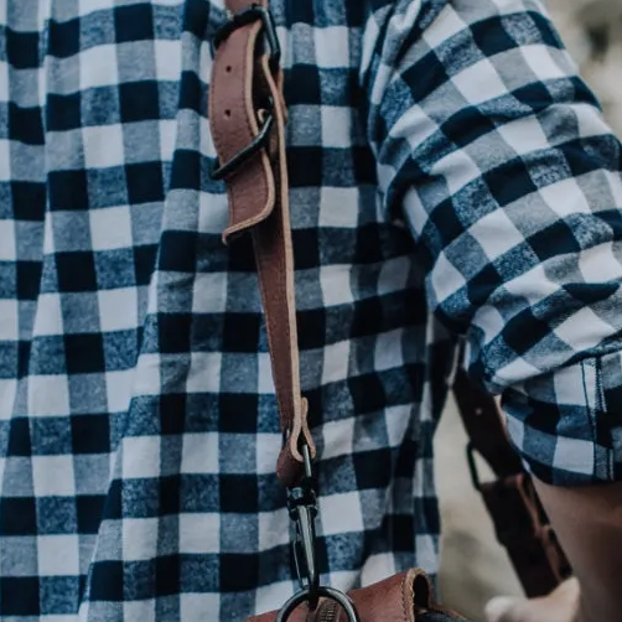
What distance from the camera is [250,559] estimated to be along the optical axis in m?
1.05

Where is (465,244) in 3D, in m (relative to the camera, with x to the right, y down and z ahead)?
(0.11, -0.05, 1.00)

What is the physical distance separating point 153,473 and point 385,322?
215 mm

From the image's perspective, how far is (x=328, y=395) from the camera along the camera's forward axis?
1.05 meters

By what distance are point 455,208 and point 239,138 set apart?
0.16 m

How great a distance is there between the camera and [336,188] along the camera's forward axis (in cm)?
105

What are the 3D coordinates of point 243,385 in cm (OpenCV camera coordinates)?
(-5, 5, 105)

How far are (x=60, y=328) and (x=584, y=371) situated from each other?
38 centimetres

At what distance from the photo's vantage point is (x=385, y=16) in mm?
1013

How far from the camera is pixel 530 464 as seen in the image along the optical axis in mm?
1059

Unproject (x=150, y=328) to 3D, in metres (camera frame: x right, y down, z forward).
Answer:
(-0.11, 0.01, 1.02)

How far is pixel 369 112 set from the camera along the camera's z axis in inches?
41.0

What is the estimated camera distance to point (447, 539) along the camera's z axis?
2.92 meters

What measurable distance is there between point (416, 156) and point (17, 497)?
39 centimetres

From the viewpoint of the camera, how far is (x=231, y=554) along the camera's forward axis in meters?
1.05

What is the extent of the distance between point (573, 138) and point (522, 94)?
5 centimetres

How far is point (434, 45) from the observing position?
1.00m

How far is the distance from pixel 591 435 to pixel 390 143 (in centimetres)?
25
